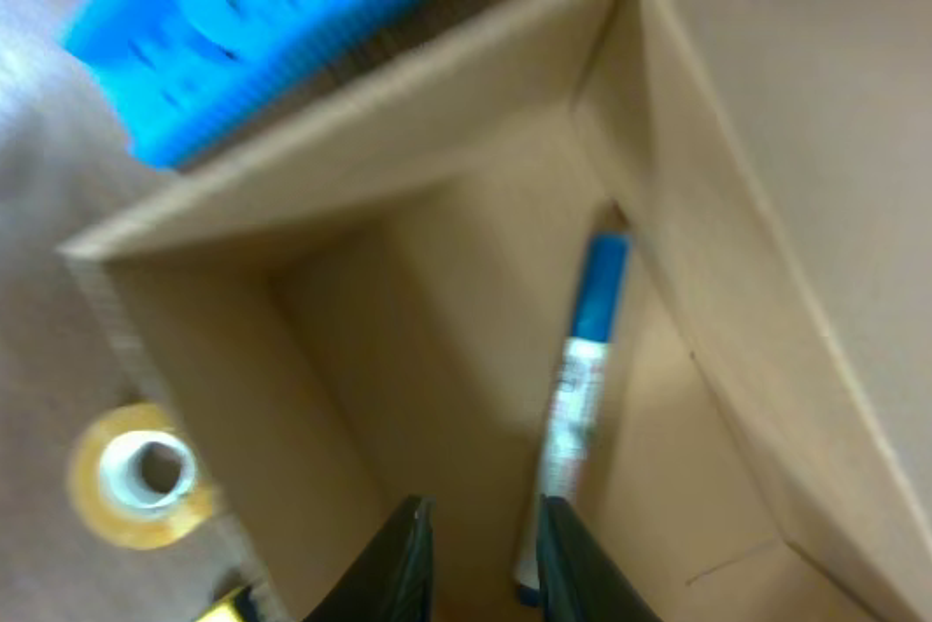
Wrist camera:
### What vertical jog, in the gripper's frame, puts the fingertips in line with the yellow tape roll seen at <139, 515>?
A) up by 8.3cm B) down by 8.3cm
B

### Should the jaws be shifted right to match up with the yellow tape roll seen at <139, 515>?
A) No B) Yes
A

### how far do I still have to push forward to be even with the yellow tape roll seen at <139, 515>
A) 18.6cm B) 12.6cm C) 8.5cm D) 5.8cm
C

